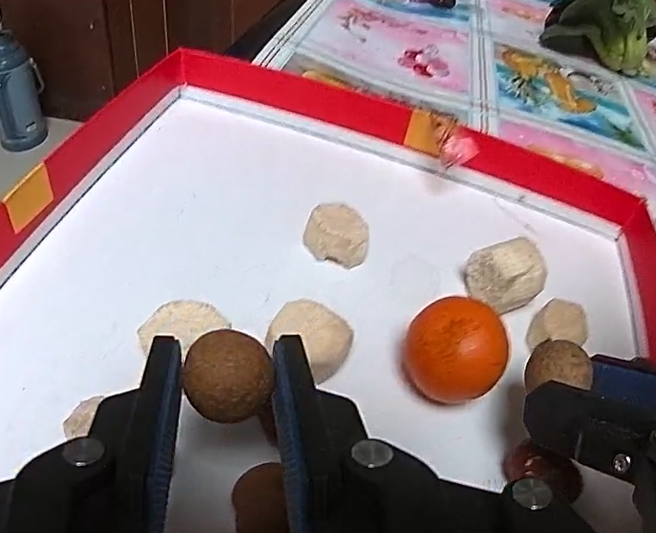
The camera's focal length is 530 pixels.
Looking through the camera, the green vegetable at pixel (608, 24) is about 39.3 centimetres away.
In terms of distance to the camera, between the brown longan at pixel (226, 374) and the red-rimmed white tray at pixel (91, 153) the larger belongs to the red-rimmed white tray.
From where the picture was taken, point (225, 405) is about 11.2 centimetres away.
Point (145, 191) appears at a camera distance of 20.6 centimetres.
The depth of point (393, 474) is 8.1 centimetres.
